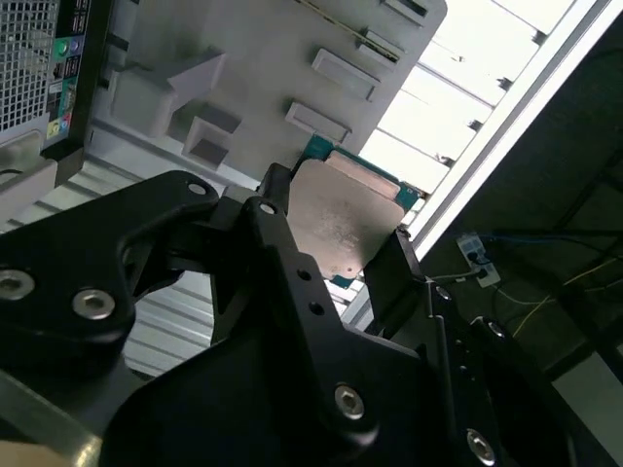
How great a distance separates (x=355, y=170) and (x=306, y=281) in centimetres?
6.3

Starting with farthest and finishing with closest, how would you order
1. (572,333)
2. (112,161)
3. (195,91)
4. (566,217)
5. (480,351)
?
(572,333) > (566,217) > (112,161) > (195,91) > (480,351)

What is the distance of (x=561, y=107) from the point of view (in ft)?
3.605

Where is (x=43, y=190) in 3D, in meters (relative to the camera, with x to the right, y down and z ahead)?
(-0.225, -0.035, 0.321)

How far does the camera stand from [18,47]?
9.67 inches

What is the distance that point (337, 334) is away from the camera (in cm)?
7.3

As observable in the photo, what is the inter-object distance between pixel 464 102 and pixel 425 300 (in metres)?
0.277

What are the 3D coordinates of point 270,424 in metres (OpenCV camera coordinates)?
(-0.006, 0.031, 0.061)

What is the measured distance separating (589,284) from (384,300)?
161.0cm

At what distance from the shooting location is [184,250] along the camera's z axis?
0.101 meters

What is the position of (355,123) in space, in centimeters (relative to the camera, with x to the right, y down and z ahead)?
(4.0, -9.6, 34.1)

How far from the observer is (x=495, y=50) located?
31.3 centimetres

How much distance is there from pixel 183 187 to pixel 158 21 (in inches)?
10.92

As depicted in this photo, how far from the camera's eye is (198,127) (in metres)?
0.313

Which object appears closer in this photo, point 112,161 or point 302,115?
point 302,115

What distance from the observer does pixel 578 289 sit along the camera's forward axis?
4.608 ft

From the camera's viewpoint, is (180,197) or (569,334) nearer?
(180,197)

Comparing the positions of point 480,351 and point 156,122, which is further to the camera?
point 156,122

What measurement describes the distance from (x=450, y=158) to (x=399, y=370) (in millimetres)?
315

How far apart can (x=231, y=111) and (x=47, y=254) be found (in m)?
0.301

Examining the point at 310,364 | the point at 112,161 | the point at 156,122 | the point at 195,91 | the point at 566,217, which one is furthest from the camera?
the point at 566,217

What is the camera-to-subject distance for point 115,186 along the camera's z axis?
396 millimetres

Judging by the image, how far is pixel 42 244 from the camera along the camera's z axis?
65 millimetres
